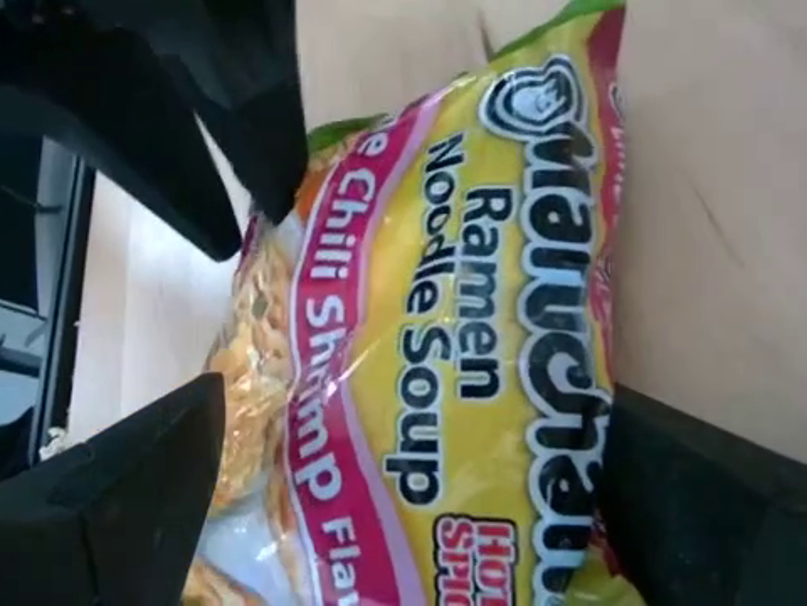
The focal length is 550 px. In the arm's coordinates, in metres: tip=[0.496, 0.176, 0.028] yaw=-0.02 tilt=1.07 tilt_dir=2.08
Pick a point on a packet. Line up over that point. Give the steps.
Packet: at (461, 337)
Spot straight below the gripper: (392, 395)
Offset right in the picture ~ 0.025 m
Offset up in the picture ~ 0.000 m
Picture right, in the arm's axes = (cos(yaw), sin(yaw)) = (cos(-0.02), sin(-0.02)) = (1.000, -0.020)
Picture up, in the arm's axes = (-sin(yaw), cos(yaw)) = (0.020, 1.000)
Move = offset right * picture right + offset up * picture up = 0.025 * (1.000, -0.020) + 0.000 * (0.020, 1.000) = (0.025, -0.001) m
Target = tip + move = (0.496, 0.176) + (0.025, -0.001) = (0.521, 0.175) m
Distance to move = sqrt(0.025**2 + (-0.001)**2) = 0.025 m
Already lined up (within 0.02 m)? 0.025 >= 0.02, so no
